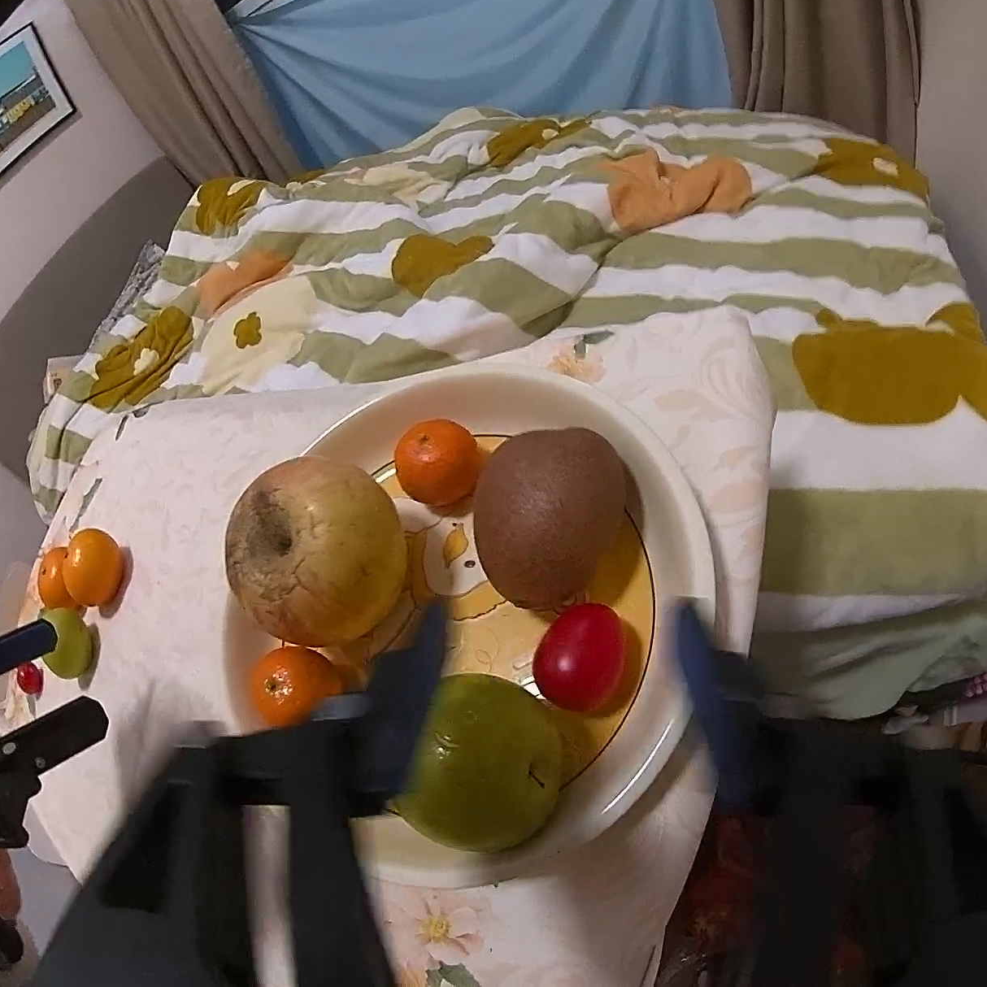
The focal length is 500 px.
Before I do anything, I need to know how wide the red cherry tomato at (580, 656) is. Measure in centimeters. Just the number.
2.6
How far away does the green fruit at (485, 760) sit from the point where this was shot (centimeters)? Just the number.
10.8
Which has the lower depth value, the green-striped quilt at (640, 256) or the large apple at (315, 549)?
large apple
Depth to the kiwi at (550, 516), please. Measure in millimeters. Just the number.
155
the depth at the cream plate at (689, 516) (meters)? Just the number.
0.153
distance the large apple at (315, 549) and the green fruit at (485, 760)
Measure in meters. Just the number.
0.086
